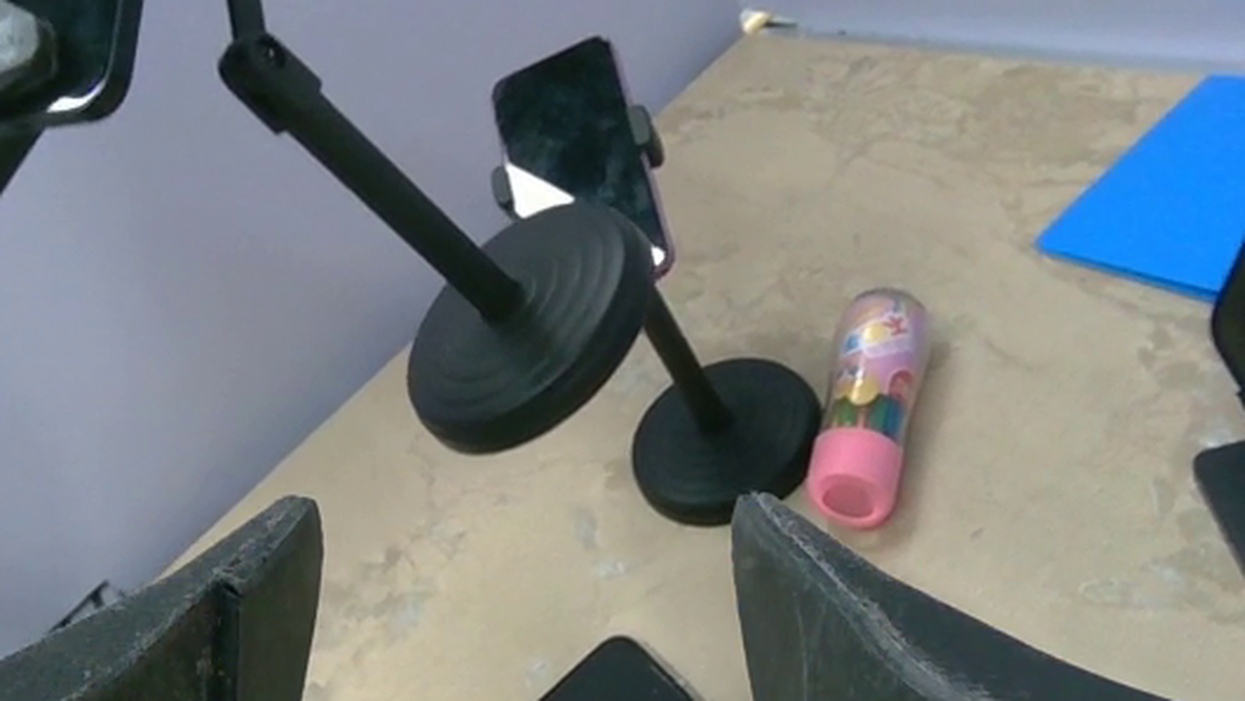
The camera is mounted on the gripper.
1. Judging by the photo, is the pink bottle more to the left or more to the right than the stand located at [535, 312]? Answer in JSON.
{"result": "right"}
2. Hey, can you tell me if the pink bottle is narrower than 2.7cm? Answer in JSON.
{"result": false}
